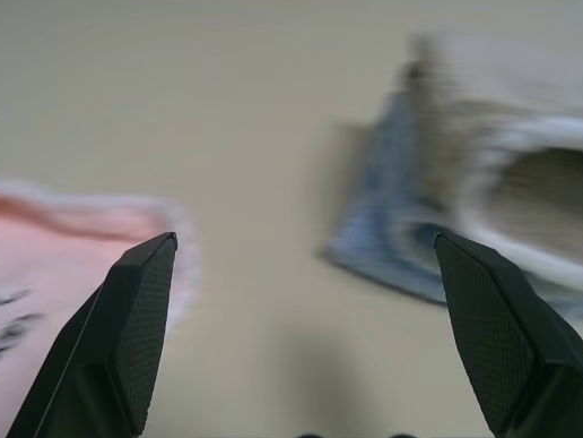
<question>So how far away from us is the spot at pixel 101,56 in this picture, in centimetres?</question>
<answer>42.4 centimetres, roughly.</answer>
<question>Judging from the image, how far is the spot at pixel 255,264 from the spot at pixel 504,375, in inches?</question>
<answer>5.6 inches</answer>
